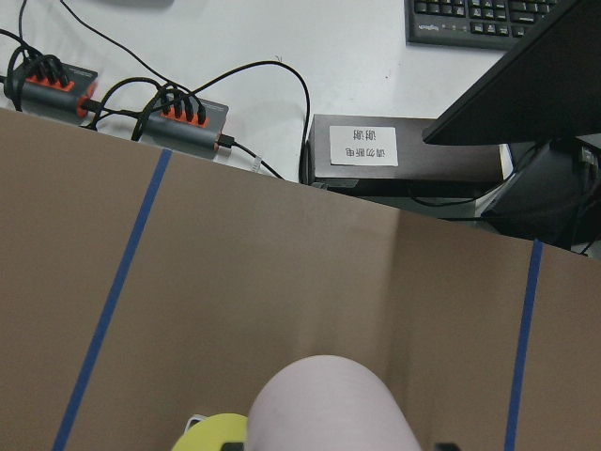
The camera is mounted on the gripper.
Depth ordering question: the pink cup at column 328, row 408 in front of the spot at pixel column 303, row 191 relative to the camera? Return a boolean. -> True
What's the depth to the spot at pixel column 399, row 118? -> It's 0.524 m away.
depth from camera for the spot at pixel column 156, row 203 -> It's 0.436 m away.
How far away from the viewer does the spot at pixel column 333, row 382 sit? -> Its depth is about 0.171 m.
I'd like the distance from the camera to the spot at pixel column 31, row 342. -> Somewhere near 0.393 m.
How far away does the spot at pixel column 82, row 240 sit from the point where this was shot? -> Roughly 0.421 m from the viewpoint.
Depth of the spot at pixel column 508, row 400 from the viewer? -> It's 0.420 m away.
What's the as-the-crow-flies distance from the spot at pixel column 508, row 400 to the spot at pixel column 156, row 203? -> Around 0.397 m, point to point.
